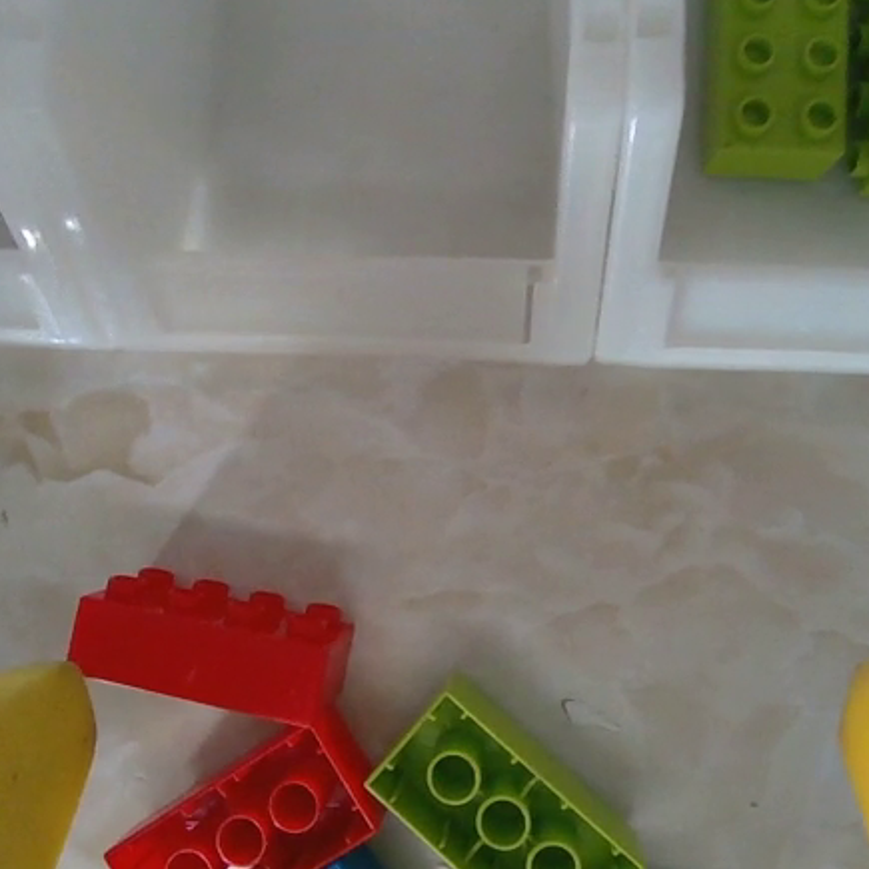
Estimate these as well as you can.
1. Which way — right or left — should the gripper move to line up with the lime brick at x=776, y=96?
right
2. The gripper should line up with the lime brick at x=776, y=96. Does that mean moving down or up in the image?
up
